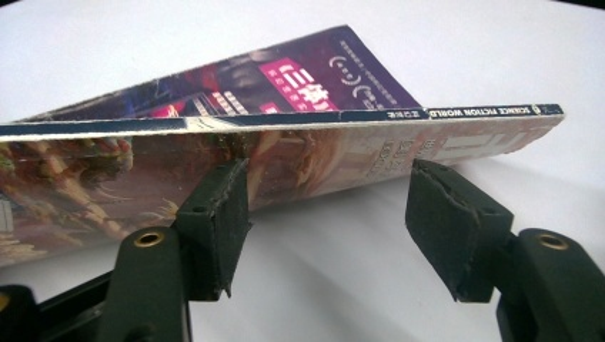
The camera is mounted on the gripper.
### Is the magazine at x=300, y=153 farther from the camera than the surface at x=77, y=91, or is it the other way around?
the surface at x=77, y=91

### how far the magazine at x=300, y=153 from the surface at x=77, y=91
22.8 cm

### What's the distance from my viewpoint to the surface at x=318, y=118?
9.3 cm

